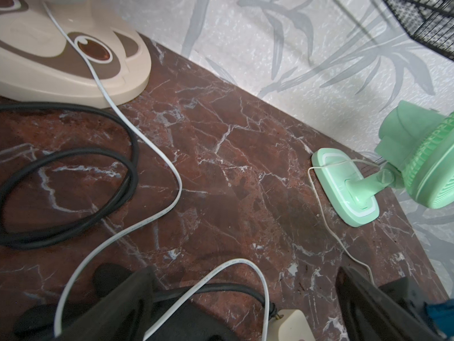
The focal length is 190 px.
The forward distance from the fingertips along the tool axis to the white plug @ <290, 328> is 4.7 cm.
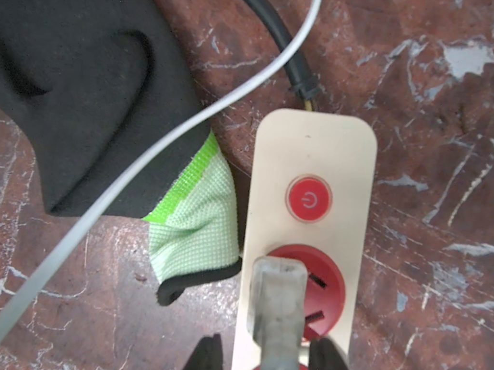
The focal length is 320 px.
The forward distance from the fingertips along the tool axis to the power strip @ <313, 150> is 4.8 cm.
